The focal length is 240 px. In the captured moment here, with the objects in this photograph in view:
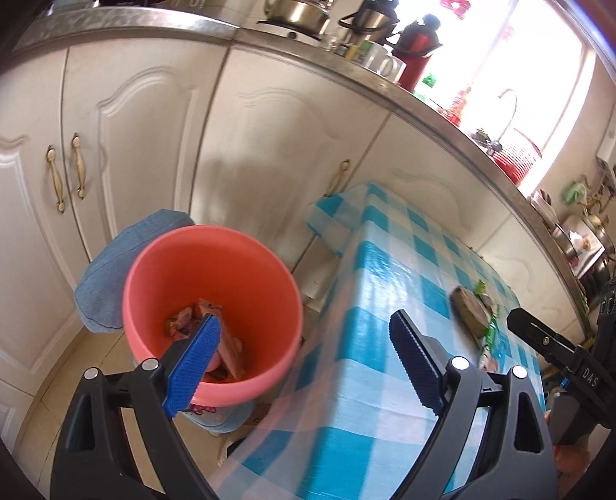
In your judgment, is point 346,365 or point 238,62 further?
point 238,62

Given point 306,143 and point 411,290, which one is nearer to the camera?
point 411,290

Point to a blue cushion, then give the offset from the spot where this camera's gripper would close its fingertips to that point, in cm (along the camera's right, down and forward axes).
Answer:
(112, 269), offset (-25.6, -1.0, 10.7)

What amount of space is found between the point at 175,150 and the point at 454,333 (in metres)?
0.686

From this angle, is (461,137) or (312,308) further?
(312,308)

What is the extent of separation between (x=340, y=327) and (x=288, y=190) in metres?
0.458

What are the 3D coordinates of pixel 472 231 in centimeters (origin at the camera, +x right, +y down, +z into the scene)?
(43.4, -5.2, 49.8)

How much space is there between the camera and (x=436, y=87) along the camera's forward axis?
722mm

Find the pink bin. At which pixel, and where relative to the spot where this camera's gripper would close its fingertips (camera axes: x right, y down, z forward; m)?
[212, 308], offset (-0.158, 0.063, 0.245)

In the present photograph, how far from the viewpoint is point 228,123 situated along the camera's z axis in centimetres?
52.6

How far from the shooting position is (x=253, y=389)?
19.0cm

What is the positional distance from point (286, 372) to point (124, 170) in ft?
1.589

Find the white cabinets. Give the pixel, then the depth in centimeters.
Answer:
(154,135), 39.4 centimeters

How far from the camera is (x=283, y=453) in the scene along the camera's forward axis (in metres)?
0.143

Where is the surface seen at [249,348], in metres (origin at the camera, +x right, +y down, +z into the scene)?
(-0.103, 0.182, 0.409)

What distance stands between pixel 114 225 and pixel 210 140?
342 mm

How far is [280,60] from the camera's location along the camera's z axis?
1.308 ft

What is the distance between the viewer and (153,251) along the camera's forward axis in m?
0.242

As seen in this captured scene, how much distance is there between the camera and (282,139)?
1.705 ft

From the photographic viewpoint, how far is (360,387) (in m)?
0.151
